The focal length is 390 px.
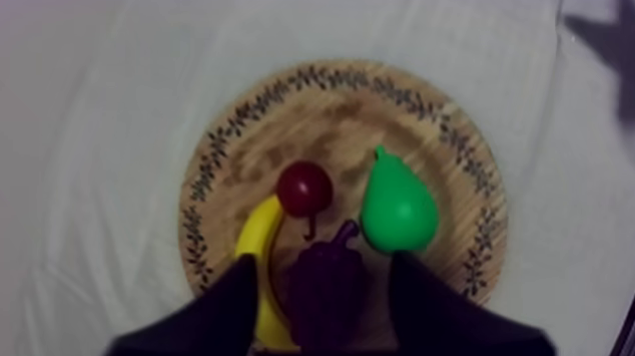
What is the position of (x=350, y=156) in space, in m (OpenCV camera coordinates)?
(0.031, -0.020, 0.374)

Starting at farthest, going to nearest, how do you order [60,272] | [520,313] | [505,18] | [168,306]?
[60,272] → [168,306] → [505,18] → [520,313]

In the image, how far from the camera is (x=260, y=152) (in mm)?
393

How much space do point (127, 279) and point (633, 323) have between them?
57.7 cm

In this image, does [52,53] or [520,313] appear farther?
[52,53]

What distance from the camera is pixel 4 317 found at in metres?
0.429

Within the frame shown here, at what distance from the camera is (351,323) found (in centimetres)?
31.6

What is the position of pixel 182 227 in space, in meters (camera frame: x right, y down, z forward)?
(-0.145, 0.052, 0.397)

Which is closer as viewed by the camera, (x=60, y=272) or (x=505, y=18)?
(x=505, y=18)

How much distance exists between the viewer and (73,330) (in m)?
0.428

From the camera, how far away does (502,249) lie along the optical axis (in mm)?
319

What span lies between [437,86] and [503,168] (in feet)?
0.338

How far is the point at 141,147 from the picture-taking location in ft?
1.416

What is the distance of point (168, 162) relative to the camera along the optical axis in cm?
42.0

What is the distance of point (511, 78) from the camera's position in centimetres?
34.7

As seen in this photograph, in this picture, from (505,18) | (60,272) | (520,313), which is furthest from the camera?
(60,272)

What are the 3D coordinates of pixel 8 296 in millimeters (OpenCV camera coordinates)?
(-475, 179, 433)

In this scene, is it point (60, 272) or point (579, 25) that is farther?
point (60, 272)

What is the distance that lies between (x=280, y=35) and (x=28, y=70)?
327 mm

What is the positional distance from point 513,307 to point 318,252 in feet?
0.642

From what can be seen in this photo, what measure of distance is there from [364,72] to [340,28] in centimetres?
6.6

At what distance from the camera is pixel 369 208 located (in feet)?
1.025

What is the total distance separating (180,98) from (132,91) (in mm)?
81
